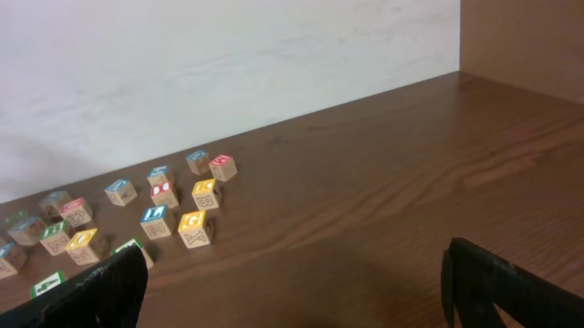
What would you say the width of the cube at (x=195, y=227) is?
Approximately 0.038m.
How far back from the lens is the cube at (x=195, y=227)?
Approximately 0.342m.
